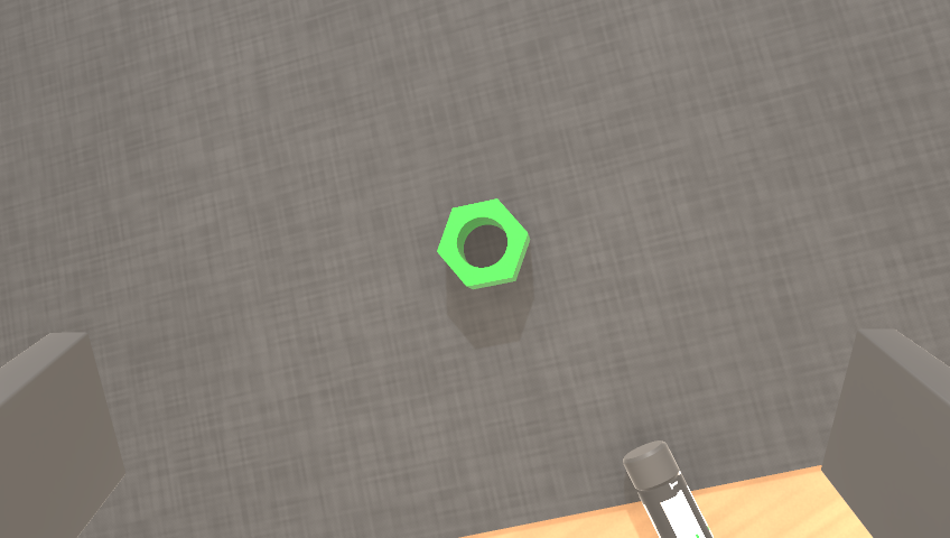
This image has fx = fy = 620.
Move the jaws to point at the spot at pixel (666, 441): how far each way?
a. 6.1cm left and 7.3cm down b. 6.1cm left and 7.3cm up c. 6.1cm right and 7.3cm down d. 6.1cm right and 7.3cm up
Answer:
c.
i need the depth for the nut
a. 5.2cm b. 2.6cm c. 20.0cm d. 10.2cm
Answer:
c.
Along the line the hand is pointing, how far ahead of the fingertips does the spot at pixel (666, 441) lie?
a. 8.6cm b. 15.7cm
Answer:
a.
